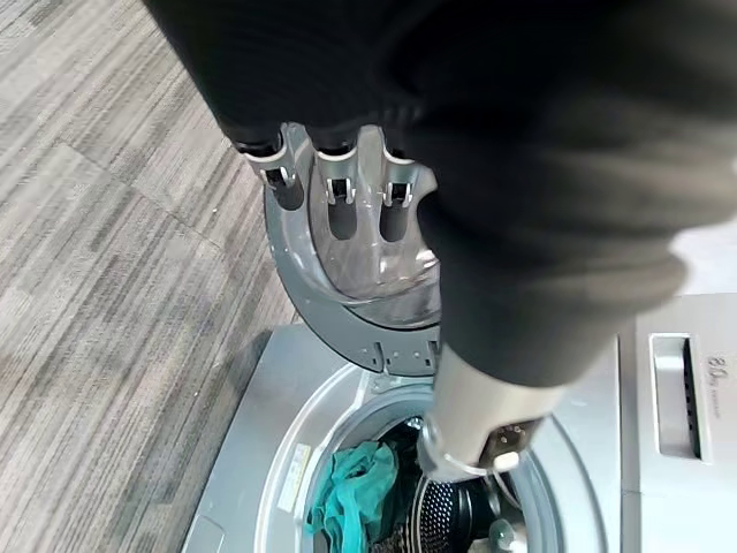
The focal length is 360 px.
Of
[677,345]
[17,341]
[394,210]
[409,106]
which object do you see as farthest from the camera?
[17,341]

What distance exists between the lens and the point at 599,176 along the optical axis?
5.4 centimetres

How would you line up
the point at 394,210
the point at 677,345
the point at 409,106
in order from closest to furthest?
the point at 409,106
the point at 394,210
the point at 677,345

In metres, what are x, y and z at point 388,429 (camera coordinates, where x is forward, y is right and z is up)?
(0.536, 0.019, -0.198)

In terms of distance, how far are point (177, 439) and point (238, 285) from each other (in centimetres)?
29.1

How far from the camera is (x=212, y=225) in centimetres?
68.2

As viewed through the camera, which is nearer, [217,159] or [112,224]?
[112,224]

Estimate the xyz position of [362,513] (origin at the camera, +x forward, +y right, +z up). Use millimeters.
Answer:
(476, -18, -286)

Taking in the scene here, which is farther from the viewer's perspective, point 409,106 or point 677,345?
point 677,345

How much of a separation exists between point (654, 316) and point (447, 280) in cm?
41.4

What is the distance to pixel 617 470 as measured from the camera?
1.108 feet

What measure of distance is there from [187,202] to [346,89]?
684 millimetres

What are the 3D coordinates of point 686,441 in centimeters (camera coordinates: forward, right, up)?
(32.3, 27.9, -13.1)

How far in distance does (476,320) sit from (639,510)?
0.369 m

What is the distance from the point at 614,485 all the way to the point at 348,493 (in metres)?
0.307

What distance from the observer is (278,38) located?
61 millimetres

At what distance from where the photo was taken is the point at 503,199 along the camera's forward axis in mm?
60

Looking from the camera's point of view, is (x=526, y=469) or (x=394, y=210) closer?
(x=394, y=210)

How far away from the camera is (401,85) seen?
2.42 inches

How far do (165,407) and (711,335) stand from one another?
73.5 centimetres

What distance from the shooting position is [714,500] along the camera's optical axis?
11.63 inches

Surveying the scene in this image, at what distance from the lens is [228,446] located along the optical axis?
2.047 ft

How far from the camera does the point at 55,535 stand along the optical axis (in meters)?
0.484
